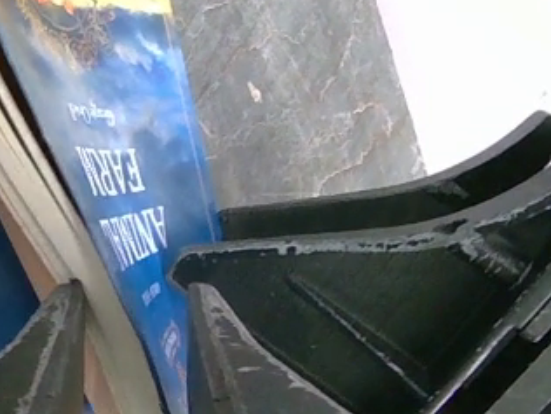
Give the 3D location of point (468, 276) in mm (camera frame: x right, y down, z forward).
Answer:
(48, 18, 204)

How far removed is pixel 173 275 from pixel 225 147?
87 mm

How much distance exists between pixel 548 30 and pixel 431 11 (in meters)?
0.063

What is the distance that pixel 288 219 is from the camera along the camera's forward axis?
268mm

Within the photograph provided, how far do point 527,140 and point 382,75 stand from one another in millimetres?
175

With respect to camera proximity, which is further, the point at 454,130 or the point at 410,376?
the point at 454,130

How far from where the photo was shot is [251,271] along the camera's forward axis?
21.0cm

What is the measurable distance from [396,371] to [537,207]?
2.17 inches

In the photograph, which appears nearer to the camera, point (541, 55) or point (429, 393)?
point (429, 393)

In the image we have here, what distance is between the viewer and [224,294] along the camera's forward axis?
214 millimetres

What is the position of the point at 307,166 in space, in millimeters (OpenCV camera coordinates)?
(13, -18, 346)

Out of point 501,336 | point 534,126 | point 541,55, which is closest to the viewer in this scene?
point 501,336

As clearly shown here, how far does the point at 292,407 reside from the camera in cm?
8.9

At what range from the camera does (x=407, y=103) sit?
17.70 inches

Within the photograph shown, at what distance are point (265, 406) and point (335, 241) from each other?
0.119 m

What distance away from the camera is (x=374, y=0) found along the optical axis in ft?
1.423

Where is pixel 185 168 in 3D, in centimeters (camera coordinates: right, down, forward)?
(-3.1, -1.3, 25.8)

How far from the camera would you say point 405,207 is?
266 millimetres

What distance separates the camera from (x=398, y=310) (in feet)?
0.681

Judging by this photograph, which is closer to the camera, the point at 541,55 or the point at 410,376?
the point at 410,376

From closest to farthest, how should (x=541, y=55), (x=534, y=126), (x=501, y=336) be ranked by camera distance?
(x=501, y=336)
(x=534, y=126)
(x=541, y=55)

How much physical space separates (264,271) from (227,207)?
86 mm

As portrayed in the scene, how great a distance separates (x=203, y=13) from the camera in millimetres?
297
